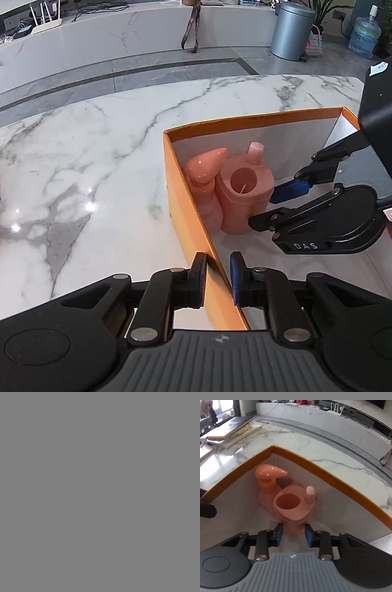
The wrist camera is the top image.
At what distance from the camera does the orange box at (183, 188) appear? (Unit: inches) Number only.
7.0
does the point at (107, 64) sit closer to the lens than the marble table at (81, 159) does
No
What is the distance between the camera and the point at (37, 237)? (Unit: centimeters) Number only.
27.5
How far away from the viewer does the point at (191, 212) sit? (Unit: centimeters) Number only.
16.8
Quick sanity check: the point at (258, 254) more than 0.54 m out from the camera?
No
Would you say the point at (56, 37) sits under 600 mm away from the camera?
No
